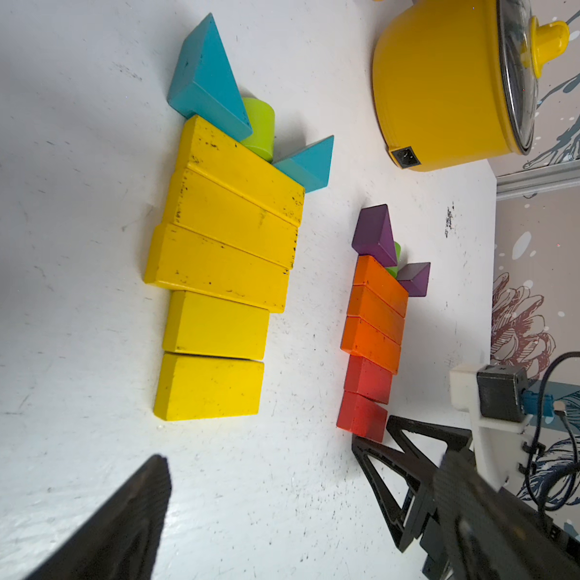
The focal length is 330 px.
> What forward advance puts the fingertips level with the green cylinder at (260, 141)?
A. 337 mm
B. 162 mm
B
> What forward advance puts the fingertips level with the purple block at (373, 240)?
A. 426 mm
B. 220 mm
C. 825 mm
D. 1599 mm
B
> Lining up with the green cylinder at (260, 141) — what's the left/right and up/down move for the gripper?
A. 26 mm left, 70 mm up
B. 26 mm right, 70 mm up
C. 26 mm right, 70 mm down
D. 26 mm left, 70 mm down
A
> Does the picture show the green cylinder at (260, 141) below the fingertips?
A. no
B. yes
A
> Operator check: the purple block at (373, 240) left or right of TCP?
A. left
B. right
B
